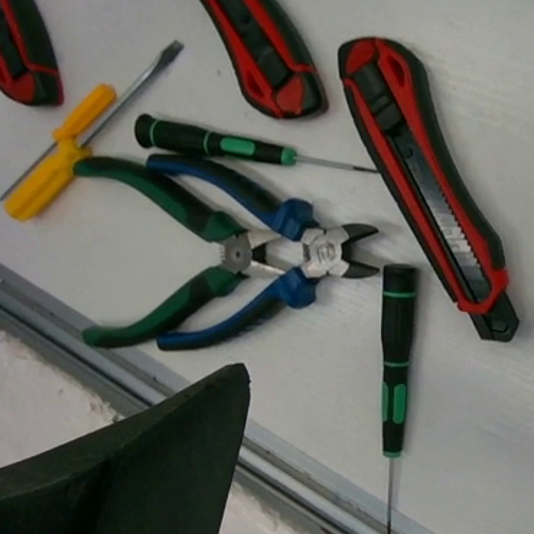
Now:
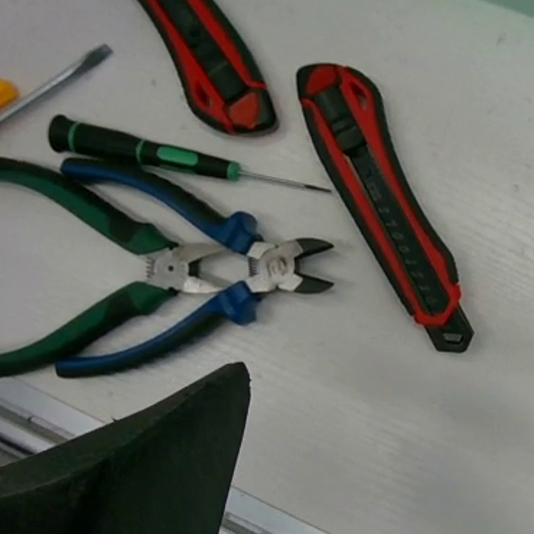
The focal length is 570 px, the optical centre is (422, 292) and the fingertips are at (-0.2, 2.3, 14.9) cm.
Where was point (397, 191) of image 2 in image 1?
[438, 171]
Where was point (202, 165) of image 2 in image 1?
[259, 153]
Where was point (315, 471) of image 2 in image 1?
[376, 444]
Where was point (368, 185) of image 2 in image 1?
[410, 165]
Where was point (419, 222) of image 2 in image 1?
[461, 204]
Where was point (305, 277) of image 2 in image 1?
[351, 263]
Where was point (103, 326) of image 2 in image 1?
[189, 307]
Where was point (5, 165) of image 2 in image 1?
[107, 163]
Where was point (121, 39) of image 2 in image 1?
[190, 33]
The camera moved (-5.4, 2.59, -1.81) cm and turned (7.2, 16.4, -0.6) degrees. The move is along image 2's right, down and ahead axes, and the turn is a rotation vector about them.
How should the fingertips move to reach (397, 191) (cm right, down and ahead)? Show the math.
Match in image 1: (438, 171)
Lens distortion: small
With the camera's turn undone = (438, 171) rotated by (-7.2, -16.4, 0.6) degrees = (273, 241)
Parallax in x = 273 - 397 = -124 px
Pixels from centre = 273 - 422 = -149 px
Depth = (focal length * move right - pixels from centre * move ahead) / parallax = (570 * (-5.4) - (-149) * (-1.81)) / (-124) = (-3078 - 269.69) / (-124) = -3347.69 / (-124) = 27.0 cm
Right of the camera = (x - centre x) * depth / focal length = (397 - 422) * 27.0 / 570 = -1.2 cm
Down from the camera = (y - centre y) * depth / focal length = (191 - 292) * 27.0 / 570 = -4.8 cm
Offset = (right, down, depth) - fingertips = (-1.2, -4.8, 27.0) - (-0.2, 2.3, 14.9) = (-1.0, -7.1, 12.1) cm
Between the fingers? no
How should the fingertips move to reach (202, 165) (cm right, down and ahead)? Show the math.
Match in image 1: (259, 153)
Lens distortion: small
With the camera's turn undone = (259, 153) rotated by (-7.2, -16.4, 0.6) degrees = (69, 211)
Parallax in x = 69 - 202 = -133 px
Pixels from centre = 69 - 422 = -353 px
Depth = (focal length * move right - pixels from centre * move ahead) / parallax = (570 * (-5.4) - (-353) * (-1.81)) / (-133) = (-3078 - 638.93) / (-133) = -3716.93 / (-133) = 27.9 cm
Right of the camera = (x - centre x) * depth / focal length = (202 - 422) * 27.9 / 570 = -10.8 cm
Down from the camera = (y - centre y) * depth / focal length = (165 - 292) * 27.9 / 570 = -6.2 cm
Offset = (right, down, depth) - fingertips = (-10.8, -6.2, 27.9) - (-0.2, 2.3, 14.9) = (-10.6, -8.5, 13.0) cm
Between the fingers? no
